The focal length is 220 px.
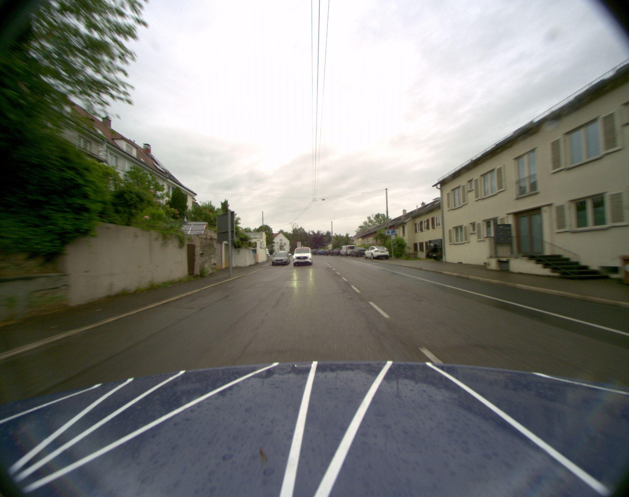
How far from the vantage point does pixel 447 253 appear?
57.6 ft

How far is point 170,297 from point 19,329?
3.58m

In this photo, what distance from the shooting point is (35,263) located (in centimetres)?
604

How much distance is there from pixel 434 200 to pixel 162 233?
2998 cm

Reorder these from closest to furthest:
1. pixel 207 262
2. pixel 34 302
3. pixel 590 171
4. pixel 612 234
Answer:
1. pixel 34 302
2. pixel 612 234
3. pixel 590 171
4. pixel 207 262

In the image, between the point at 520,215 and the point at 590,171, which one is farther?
the point at 520,215

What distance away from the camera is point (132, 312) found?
6519 millimetres

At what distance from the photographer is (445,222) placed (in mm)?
17735

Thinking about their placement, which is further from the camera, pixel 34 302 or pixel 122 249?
pixel 122 249

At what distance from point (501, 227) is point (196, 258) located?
17223mm

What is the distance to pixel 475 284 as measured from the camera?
9.54 meters

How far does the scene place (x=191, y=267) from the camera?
527 inches

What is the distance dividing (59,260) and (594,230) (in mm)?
18192

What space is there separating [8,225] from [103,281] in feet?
9.06

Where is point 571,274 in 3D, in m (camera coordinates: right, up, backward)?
(9.86, -0.91, -8.52)

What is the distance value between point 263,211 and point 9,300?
154 ft

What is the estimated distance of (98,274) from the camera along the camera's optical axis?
738 cm

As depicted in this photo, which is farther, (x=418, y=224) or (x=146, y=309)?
(x=418, y=224)

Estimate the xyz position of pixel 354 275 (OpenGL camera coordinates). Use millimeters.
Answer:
(2418, -1555, -13870)

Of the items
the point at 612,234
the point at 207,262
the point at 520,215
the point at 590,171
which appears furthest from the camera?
the point at 207,262

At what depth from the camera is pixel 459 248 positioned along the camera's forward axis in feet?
52.9

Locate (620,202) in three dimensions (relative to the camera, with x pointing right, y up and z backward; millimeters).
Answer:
(10413, 1661, -7546)
